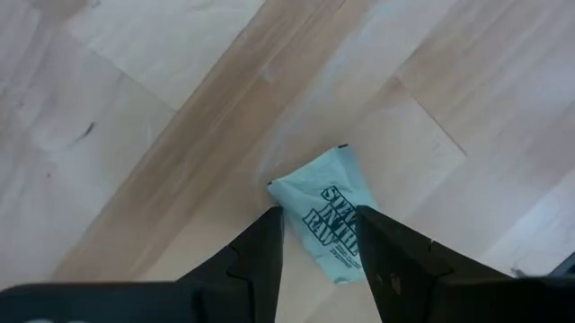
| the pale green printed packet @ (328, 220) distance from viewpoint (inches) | 4.4 |
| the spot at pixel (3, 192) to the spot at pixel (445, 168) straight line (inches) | 6.1 |
